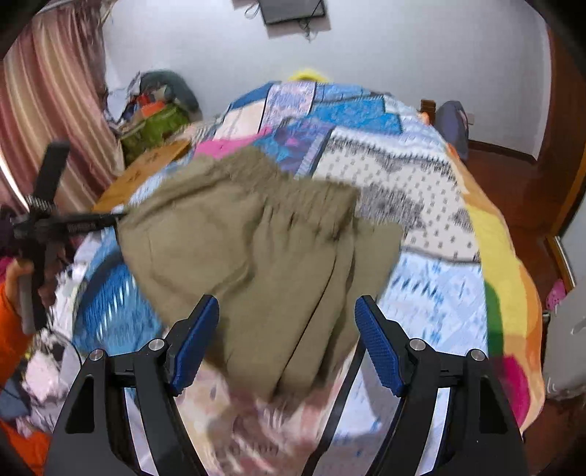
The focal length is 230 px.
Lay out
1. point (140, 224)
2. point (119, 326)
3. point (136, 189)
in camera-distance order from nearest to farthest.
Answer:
1. point (119, 326)
2. point (140, 224)
3. point (136, 189)

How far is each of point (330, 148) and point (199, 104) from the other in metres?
1.733

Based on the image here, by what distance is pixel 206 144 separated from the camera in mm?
652

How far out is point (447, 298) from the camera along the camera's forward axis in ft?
0.561

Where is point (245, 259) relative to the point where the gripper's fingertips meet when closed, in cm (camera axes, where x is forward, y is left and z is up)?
(4.3, 3.2, 2.4)

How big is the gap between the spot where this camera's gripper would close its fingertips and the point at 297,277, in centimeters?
4.0

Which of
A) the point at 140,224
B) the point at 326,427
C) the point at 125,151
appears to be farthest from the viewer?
the point at 125,151

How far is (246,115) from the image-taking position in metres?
0.691

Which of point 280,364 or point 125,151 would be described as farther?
point 125,151

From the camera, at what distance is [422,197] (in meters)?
0.274

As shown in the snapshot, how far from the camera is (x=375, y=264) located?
0.189 meters

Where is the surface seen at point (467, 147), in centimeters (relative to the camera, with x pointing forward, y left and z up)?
(103.5, -120.4, 63.9)

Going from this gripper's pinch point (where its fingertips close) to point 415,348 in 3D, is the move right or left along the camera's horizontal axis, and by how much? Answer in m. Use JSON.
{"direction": "right", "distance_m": 0.046}

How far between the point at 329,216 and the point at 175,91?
1.835 metres

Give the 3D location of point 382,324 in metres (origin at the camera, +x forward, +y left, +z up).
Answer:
(0.084, -0.041, -0.034)

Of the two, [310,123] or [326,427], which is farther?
[310,123]

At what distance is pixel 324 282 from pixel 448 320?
0.415 ft

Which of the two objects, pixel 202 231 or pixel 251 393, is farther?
pixel 202 231

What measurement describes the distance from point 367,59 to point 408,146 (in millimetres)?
1294

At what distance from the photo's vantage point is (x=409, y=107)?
507 mm

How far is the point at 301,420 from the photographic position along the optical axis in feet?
0.376

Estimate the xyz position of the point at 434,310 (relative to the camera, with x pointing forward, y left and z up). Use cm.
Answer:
(16.4, -13.4, -6.0)

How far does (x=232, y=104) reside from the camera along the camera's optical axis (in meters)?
0.805

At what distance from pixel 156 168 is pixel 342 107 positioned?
2.283ft

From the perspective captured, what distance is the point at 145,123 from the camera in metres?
1.234

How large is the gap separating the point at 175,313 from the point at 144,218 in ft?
0.388

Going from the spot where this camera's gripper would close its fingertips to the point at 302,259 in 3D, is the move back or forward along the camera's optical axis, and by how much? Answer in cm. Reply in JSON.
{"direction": "forward", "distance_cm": 5.0}
